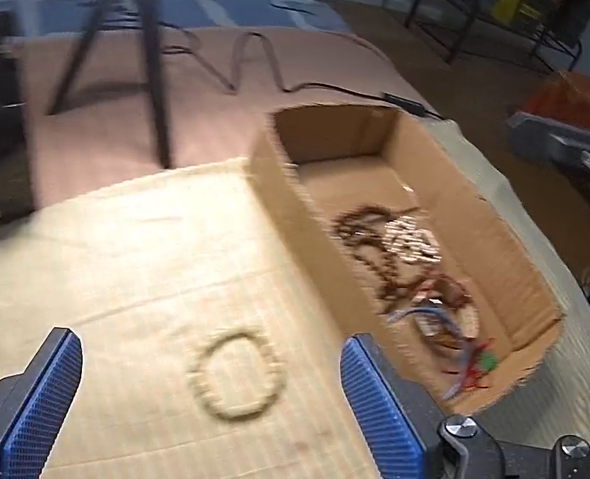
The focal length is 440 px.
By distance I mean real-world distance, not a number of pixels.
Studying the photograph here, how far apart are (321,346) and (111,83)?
327mm

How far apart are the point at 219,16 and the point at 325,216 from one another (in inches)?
16.41

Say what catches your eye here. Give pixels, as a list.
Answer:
- pale bead bracelet (239, 377)

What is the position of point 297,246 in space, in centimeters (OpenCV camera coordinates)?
(0.2, 0.5, 31.5)

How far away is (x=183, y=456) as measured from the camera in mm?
214

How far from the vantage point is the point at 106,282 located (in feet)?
0.854

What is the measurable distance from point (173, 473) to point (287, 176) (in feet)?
0.649

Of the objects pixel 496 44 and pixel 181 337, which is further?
pixel 496 44

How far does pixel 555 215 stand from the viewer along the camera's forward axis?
124.5 centimetres

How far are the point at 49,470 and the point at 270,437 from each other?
0.127 meters

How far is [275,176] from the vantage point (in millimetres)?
310

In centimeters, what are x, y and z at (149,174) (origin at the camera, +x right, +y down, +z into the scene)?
(-11.8, -5.3, 33.8)

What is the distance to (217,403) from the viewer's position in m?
0.238

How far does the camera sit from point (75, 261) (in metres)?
0.261

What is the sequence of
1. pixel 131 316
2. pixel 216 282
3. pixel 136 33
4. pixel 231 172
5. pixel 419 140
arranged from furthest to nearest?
pixel 136 33 → pixel 419 140 → pixel 231 172 → pixel 216 282 → pixel 131 316

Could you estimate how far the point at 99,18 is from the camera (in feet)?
0.948

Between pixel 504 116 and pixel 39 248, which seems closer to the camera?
pixel 39 248

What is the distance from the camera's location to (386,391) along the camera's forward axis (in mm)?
90
